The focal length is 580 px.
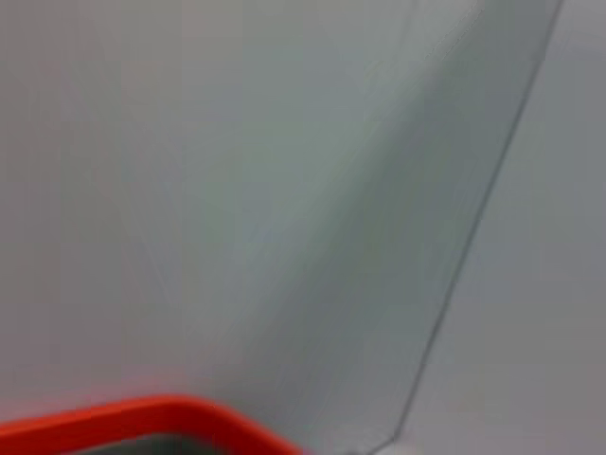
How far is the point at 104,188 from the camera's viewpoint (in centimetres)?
29.7

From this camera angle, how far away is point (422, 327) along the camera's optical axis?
30.66 inches

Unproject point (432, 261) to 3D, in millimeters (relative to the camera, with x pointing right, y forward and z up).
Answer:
(167, 716, -37)

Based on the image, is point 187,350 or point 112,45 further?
point 187,350

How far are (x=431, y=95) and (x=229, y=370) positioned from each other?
0.315m

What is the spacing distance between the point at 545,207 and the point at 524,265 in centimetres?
8.3

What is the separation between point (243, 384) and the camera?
1.539ft

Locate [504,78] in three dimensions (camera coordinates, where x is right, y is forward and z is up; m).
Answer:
(0.245, 0.689, 0.182)

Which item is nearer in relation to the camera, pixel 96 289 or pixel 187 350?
pixel 96 289

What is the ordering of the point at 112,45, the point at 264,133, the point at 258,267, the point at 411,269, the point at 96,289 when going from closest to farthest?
the point at 112,45 < the point at 96,289 < the point at 264,133 < the point at 258,267 < the point at 411,269

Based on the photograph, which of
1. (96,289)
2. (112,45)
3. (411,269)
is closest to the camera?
(112,45)

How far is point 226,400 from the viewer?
45.7 centimetres

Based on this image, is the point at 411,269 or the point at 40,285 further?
the point at 411,269

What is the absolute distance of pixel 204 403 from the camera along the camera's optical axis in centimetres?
38.7

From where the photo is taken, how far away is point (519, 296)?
78.3cm

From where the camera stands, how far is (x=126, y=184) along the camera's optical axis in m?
0.307

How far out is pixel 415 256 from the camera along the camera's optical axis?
66.6cm

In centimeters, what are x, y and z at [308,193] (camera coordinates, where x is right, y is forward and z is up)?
(0.9, 44.6, 2.9)

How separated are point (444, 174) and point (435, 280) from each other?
0.541ft

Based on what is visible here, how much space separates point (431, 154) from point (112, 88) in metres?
0.392

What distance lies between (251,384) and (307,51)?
0.877 ft

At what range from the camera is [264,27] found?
345 mm

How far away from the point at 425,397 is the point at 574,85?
0.472 metres
